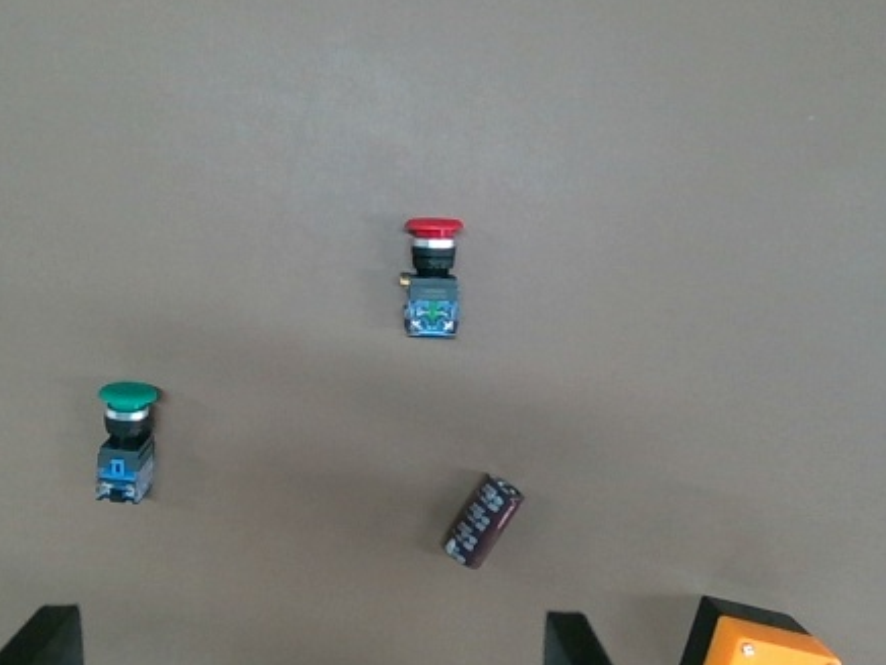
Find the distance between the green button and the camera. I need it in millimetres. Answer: 527 mm
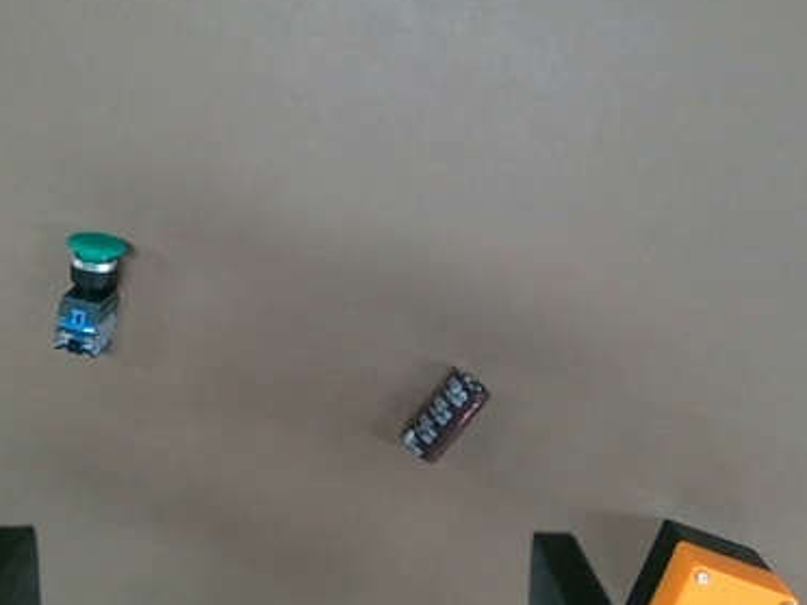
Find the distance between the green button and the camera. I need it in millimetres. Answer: 552 mm
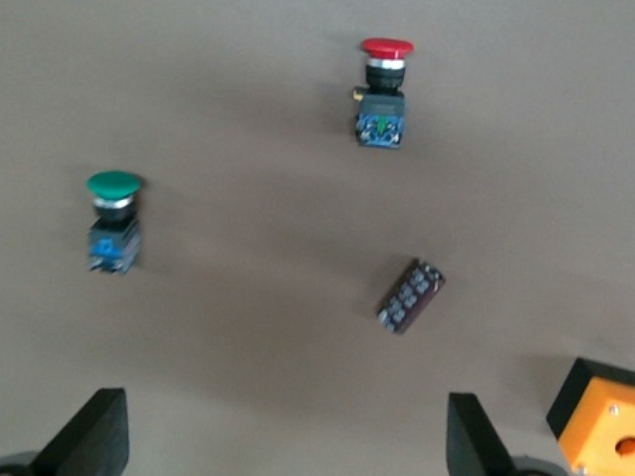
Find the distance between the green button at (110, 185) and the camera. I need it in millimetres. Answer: 423 mm
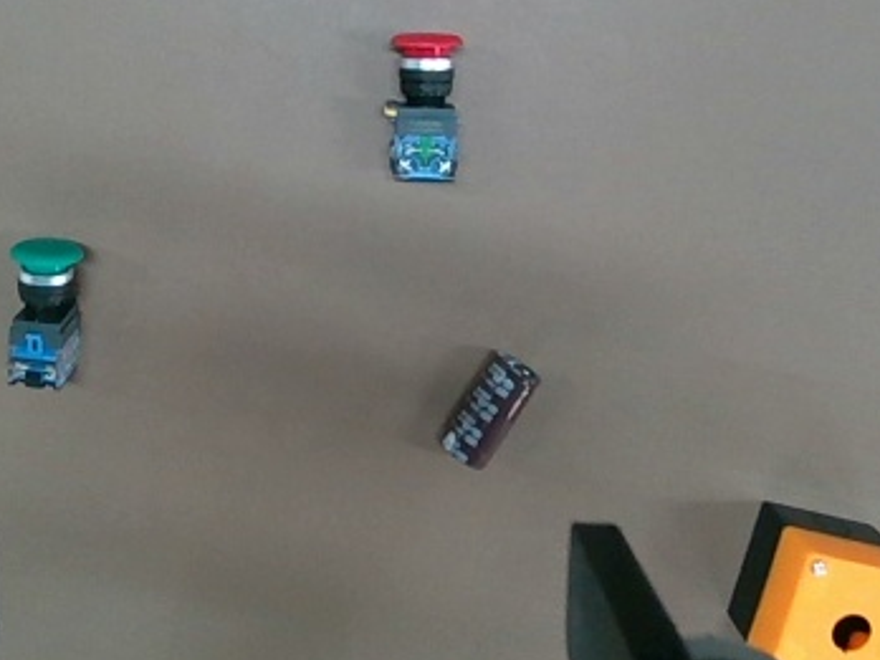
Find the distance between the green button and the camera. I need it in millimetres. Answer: 528 mm
